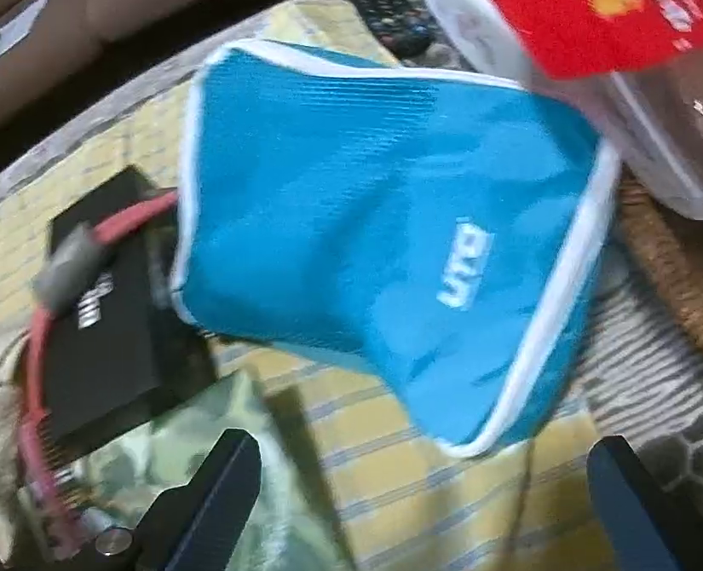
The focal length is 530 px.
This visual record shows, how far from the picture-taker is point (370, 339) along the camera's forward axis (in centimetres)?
25.8

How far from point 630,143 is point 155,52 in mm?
1060

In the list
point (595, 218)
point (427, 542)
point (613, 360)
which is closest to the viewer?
point (595, 218)

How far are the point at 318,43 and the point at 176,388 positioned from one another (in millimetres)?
311

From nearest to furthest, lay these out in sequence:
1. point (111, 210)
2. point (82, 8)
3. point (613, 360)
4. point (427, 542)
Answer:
point (427, 542) < point (613, 360) < point (111, 210) < point (82, 8)

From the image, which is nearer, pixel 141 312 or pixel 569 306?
pixel 569 306

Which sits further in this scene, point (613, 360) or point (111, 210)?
point (111, 210)

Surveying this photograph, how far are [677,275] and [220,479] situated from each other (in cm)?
19.5

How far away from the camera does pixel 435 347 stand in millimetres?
238

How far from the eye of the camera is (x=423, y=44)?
1.357ft

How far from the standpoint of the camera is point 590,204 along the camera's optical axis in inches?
7.62

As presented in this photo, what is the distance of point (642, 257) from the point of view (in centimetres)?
20.8

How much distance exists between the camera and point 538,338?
216 millimetres

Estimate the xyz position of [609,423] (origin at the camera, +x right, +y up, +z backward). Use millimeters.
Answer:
(132, -71, -241)

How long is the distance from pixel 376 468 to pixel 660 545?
205 millimetres

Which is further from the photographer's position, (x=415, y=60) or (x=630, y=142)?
(x=415, y=60)

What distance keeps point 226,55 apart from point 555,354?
22.4cm

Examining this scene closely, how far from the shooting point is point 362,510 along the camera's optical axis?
0.253 m

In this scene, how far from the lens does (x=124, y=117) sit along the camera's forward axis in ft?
1.729

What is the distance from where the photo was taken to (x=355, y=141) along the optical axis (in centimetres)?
23.3

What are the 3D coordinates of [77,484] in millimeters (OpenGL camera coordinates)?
(-170, -117, -271)

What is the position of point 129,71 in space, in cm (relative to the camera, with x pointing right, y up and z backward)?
(-48.3, 44.9, -98.1)

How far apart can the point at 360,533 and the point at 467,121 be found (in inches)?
7.98
